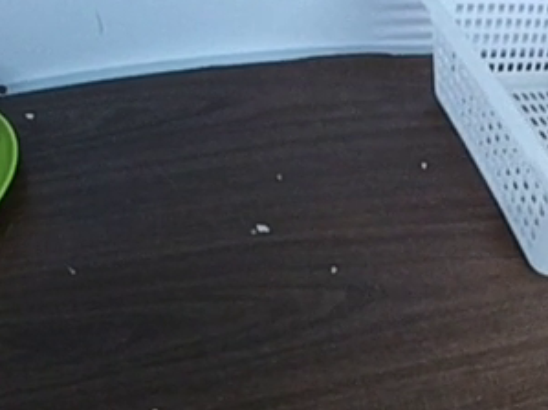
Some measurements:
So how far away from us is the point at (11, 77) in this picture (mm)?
507 millimeters

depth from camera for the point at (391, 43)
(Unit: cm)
55.8 centimeters

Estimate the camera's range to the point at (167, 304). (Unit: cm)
36.9 centimeters

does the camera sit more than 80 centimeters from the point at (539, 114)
No

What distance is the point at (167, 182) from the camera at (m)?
0.430 meters

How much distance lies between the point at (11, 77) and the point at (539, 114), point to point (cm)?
46.1 centimeters

